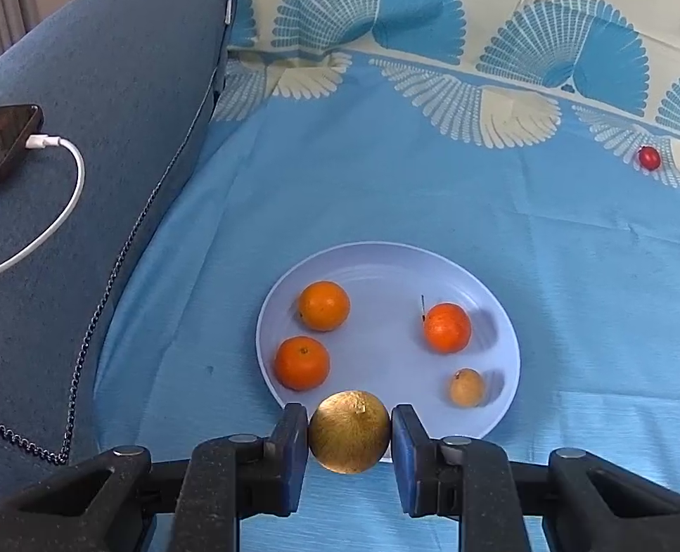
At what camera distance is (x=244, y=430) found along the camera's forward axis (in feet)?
1.120

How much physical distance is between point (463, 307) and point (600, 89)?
477 mm

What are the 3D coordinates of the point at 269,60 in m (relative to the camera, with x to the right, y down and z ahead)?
(-0.093, -0.283, 0.642)

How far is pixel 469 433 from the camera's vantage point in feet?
1.112

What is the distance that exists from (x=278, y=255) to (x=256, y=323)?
0.243ft

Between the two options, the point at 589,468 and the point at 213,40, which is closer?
the point at 589,468

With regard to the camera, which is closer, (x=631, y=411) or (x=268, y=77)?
(x=631, y=411)

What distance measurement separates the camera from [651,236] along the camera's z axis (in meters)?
0.516

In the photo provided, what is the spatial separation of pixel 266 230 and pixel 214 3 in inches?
12.54

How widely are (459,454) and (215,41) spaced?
594mm

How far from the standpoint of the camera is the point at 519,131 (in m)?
0.610

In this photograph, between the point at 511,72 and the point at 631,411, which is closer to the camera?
the point at 631,411

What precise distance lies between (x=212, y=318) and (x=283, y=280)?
6.4 centimetres

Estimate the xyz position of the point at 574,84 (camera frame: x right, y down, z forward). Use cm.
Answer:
(33.5, -27.8, 66.6)

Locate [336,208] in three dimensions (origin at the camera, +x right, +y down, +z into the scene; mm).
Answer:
(-3, -64, 496)

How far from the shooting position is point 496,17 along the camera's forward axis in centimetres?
61.7

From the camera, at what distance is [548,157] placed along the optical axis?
1.925 ft

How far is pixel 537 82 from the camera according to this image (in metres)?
0.669

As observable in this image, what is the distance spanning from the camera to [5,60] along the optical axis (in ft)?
1.183

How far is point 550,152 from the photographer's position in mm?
595

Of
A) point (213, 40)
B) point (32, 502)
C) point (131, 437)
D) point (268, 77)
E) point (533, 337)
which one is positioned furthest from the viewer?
point (268, 77)

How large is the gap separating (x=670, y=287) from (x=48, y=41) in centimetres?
64.9

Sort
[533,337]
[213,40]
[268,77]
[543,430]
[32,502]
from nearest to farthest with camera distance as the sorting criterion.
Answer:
[32,502] < [543,430] < [533,337] < [213,40] < [268,77]
